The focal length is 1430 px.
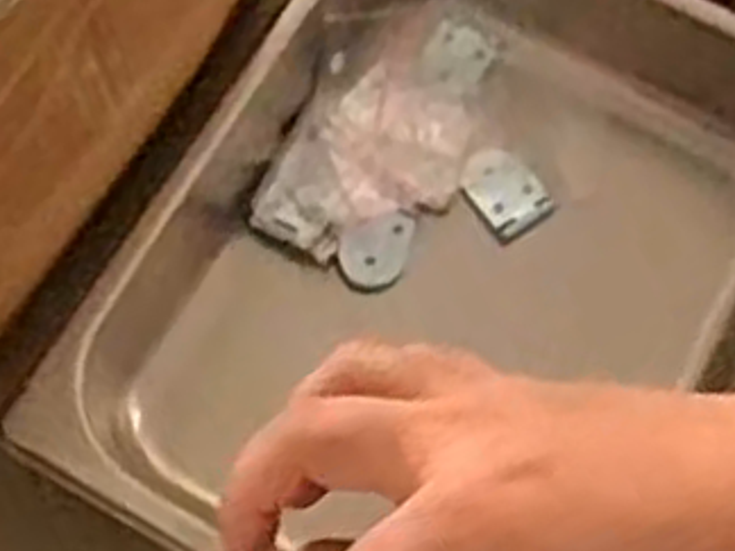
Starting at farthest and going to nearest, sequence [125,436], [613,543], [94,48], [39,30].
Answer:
1. [125,436]
2. [94,48]
3. [39,30]
4. [613,543]

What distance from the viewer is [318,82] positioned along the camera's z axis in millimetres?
645

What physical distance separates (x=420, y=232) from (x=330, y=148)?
0.185 feet

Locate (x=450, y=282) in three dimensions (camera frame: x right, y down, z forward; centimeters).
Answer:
(3.7, 0.3, 65.2)

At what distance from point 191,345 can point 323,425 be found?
0.971 ft

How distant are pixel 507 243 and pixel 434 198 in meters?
0.039

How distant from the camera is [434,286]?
0.650 meters

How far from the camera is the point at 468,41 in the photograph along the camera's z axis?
68.0cm

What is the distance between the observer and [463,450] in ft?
1.149

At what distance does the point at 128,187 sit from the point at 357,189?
101 millimetres

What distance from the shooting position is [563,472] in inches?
13.56

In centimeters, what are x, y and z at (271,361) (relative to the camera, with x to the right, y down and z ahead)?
(-4.4, 3.9, 65.5)

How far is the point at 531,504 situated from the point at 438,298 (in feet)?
1.025

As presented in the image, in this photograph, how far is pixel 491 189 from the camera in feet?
2.147

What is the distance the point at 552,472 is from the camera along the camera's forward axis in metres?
0.344

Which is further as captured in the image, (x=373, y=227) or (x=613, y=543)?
(x=373, y=227)

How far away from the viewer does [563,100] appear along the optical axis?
67.3cm

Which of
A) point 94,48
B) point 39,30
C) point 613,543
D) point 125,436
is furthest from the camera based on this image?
point 125,436

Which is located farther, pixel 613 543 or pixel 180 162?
pixel 180 162

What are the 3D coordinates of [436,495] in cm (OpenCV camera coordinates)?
(1.6, 5.2, 34.5)

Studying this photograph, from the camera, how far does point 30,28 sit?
1.414 ft

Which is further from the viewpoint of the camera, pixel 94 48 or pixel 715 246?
pixel 715 246

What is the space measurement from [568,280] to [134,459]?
8.26 inches
